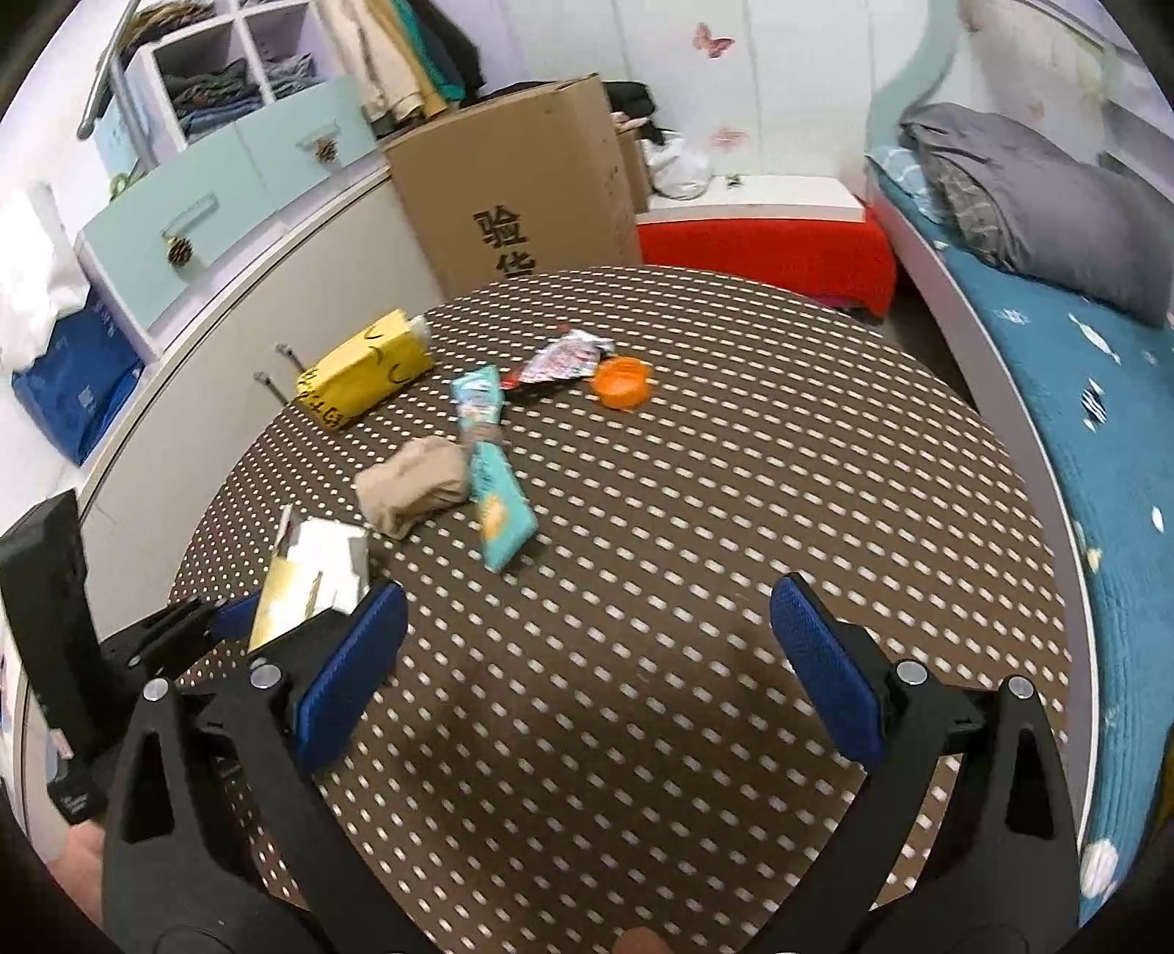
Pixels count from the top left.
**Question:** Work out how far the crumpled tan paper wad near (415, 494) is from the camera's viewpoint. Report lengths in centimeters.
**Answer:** 20.5 centimeters

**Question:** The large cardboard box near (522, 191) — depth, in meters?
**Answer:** 0.815 meters

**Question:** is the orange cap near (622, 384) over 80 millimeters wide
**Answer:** no

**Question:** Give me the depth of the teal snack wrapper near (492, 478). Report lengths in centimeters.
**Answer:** 19.6 centimeters

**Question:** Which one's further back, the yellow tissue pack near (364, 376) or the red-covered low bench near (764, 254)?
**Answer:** the red-covered low bench

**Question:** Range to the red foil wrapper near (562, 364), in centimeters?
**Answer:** 25.7 centimeters

